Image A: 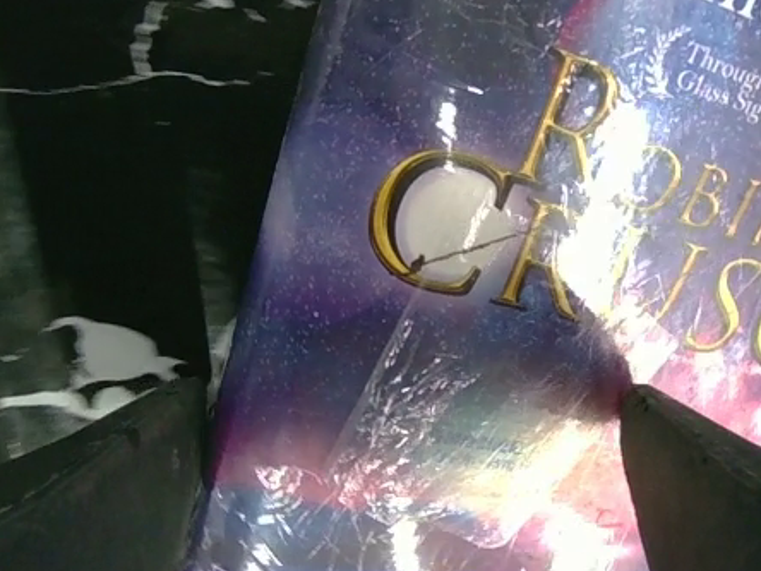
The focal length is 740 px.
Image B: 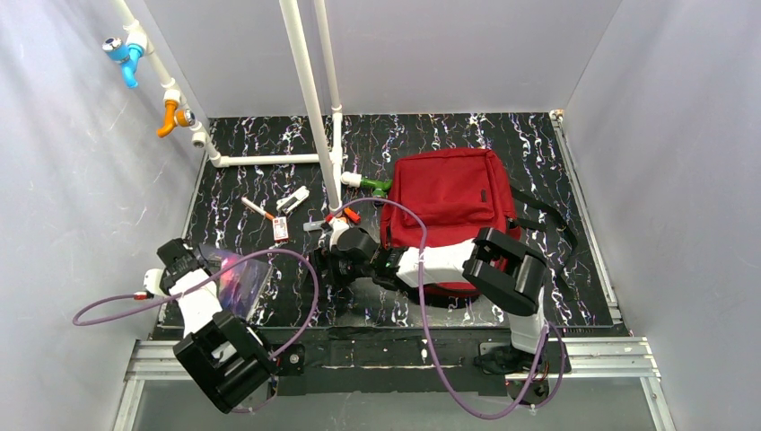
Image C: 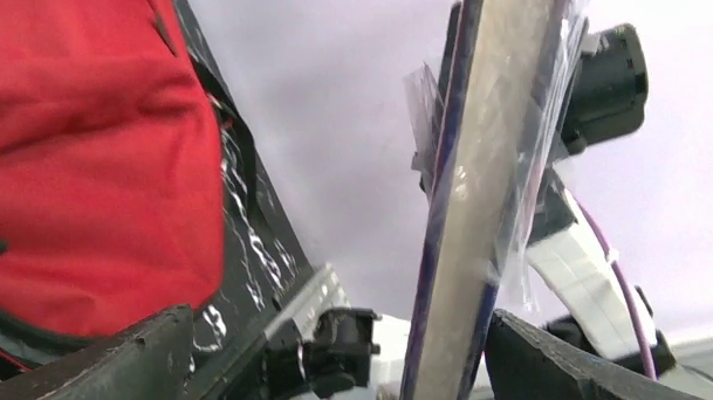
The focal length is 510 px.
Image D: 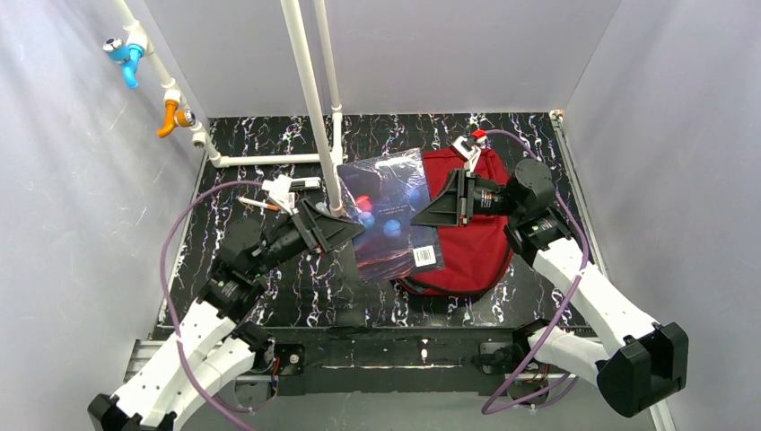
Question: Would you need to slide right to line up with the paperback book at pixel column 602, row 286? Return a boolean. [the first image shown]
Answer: True

